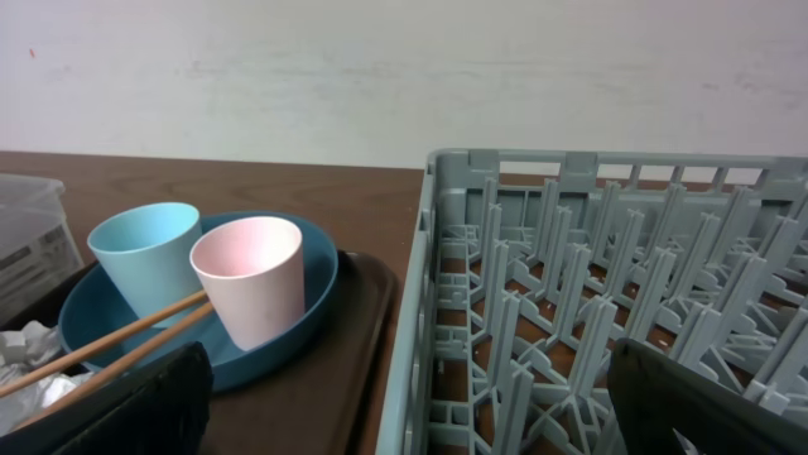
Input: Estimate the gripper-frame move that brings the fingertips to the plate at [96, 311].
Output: Left by 23.2 cm / down by 11.6 cm / forward by 18.0 cm.
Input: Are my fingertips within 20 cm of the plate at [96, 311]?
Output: No.
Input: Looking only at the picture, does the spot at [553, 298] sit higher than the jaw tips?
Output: Yes.
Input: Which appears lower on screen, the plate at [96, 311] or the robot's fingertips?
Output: The robot's fingertips.
